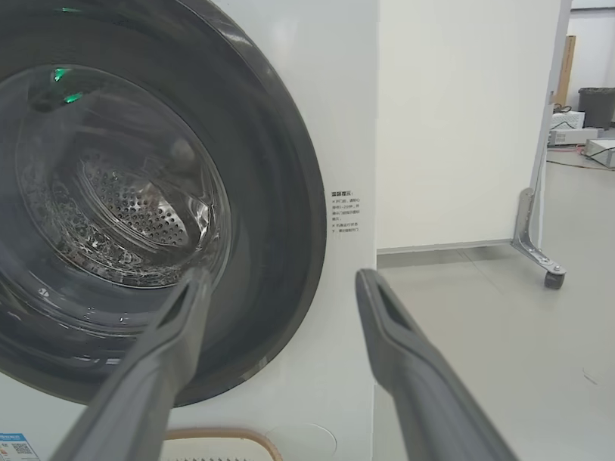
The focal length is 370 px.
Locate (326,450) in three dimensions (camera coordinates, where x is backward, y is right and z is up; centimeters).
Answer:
(-52.9, 2.7, -31.6)

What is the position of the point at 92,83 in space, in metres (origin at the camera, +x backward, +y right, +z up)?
(-0.305, -0.184, 0.127)

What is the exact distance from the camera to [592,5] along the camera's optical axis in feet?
8.907

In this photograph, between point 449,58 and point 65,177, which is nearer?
point 65,177

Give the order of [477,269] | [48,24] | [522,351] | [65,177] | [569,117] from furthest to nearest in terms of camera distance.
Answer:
[569,117]
[477,269]
[522,351]
[65,177]
[48,24]

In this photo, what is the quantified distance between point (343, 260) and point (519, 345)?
0.627m

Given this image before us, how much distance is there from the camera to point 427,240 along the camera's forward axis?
110.7 cm

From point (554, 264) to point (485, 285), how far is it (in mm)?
180

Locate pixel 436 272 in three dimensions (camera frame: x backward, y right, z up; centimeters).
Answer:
(-112.7, 37.1, -12.2)

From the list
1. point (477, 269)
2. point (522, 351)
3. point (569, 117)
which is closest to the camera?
point (522, 351)

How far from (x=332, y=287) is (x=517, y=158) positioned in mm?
854

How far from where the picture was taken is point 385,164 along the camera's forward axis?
39.69 inches

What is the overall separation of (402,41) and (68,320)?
2.912ft

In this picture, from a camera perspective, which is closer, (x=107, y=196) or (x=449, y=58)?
(x=107, y=196)

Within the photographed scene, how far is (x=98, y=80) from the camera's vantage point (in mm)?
303

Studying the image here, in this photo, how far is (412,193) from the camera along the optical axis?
3.434 feet

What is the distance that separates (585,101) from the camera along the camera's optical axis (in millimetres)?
2799

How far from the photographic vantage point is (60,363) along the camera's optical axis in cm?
36.5

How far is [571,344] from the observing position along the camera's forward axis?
2.706 ft

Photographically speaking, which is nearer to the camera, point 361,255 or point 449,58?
point 361,255

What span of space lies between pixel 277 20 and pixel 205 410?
0.458 m

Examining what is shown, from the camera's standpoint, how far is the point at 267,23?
310mm

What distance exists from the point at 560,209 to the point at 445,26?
98.4 centimetres
